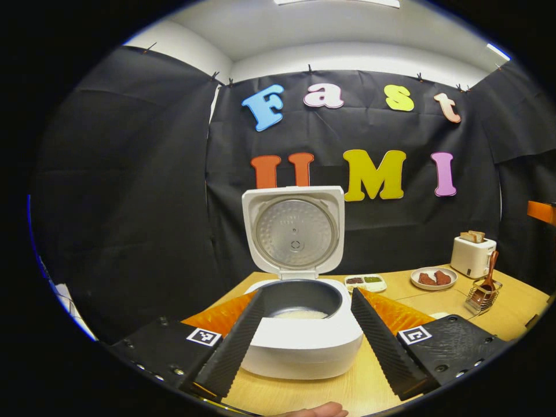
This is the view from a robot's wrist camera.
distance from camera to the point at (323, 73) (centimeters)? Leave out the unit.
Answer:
87.0
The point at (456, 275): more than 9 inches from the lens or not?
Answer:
Yes
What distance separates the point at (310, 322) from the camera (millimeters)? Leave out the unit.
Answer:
215
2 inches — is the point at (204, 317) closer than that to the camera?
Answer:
No
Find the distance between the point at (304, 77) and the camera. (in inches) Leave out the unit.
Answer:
35.5
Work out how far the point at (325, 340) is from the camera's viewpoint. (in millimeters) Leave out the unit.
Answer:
168
